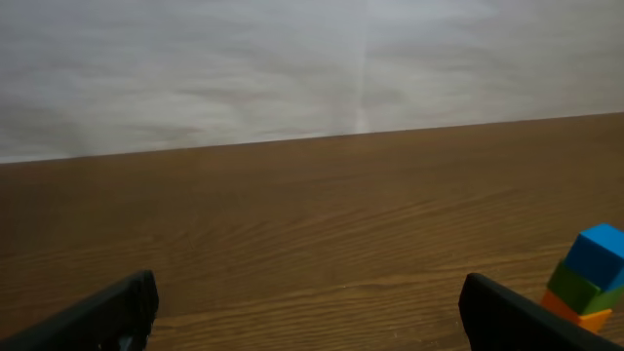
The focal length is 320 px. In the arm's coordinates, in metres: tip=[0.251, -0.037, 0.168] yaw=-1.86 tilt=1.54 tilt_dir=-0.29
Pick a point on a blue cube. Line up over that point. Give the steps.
Blue cube: at (595, 259)
Spot straight below the gripper: below the image
Gap right in the image ≈ 0.187 m
Gap up in the image ≈ 0.101 m
Image right, in the arm's axes = (cos(yaw), sin(yaw)) = (cos(-1.86), sin(-1.86)) = (-0.285, -0.958)
Image up, in the arm's axes = (-sin(yaw), cos(yaw)) = (0.958, -0.285)
Move = gap right * image right + gap up * image up = 0.187 * (-0.285, -0.958) + 0.101 * (0.958, -0.285) = (0.043, -0.208) m
New position = tip + move = (0.251, -0.037) + (0.043, -0.208) = (0.294, -0.245) m
Length of the move = sqrt(0.043^2 + (-0.208)^2) = 0.212 m
Lined up already (within 0.02 m)? 0.212 >= 0.02, so no
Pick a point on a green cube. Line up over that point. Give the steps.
Green cube: at (583, 296)
Spot straight below the gripper: below the image
Gap right in the image ≈ 0.186 m
Gap up in the image ≈ 0.096 m
Image right, in the arm's axes = (cos(yaw), sin(yaw)) = (cos(-1.86), sin(-1.86)) = (-0.285, -0.958)
Image up, in the arm's axes = (-sin(yaw), cos(yaw)) = (0.958, -0.285)
Move = gap right * image right + gap up * image up = 0.186 * (-0.285, -0.958) + 0.096 * (0.958, -0.285) = (0.039, -0.206) m
New position = tip + move = (0.251, -0.037) + (0.039, -0.206) = (0.290, -0.243) m
Length of the move = sqrt(0.039^2 + (-0.206)^2) = 0.210 m
Lined up already (within 0.02 m)? 0.210 >= 0.02, so no
